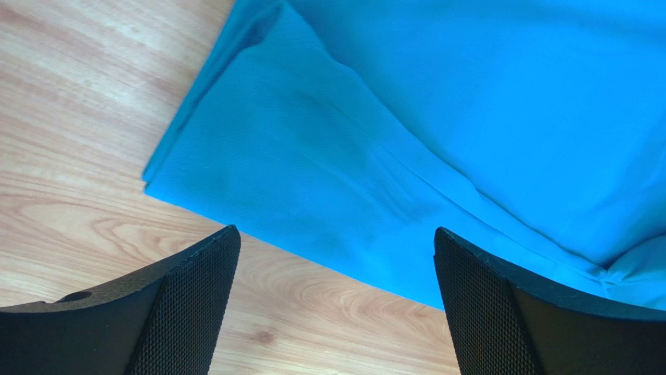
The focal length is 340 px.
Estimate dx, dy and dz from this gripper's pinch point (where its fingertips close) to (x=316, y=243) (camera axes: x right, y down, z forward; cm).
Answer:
(-1.3, 1.5, 6.8)

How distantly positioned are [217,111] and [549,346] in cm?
15.7

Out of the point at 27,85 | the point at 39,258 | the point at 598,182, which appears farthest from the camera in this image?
the point at 598,182

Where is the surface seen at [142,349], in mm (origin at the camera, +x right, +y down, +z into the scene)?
(-44, 36, 75)

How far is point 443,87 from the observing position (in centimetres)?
19.3

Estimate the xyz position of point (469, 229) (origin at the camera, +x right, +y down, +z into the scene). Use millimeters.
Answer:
(96, 28, 246)

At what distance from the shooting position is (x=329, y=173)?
0.197 metres

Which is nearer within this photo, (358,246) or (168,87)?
(168,87)

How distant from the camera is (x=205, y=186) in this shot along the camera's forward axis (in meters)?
0.180

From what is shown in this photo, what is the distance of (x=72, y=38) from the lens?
0.137 metres

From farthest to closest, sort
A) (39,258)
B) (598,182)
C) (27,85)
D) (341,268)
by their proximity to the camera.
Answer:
(598,182) → (341,268) → (39,258) → (27,85)

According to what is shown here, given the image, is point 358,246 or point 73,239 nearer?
point 73,239

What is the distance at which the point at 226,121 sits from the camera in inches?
6.62

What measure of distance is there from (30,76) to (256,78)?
0.300ft

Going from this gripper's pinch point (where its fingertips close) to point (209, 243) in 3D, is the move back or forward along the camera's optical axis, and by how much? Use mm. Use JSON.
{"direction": "back", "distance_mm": 32}

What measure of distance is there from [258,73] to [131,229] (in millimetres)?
108

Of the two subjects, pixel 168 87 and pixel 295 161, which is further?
pixel 295 161

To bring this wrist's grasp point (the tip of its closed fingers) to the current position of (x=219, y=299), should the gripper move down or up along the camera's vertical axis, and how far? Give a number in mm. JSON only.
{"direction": "down", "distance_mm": 21}

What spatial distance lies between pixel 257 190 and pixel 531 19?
0.182 meters

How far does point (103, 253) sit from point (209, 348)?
10.9cm

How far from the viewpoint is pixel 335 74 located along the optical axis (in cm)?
17.3

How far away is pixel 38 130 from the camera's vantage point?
0.148 meters

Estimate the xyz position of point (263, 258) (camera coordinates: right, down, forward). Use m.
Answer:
(-0.046, 0.042, 0.212)

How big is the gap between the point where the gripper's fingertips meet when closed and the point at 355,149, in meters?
0.064

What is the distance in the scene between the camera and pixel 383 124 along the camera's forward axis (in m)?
0.192

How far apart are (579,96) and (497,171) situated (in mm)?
72

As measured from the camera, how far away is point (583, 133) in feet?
0.783
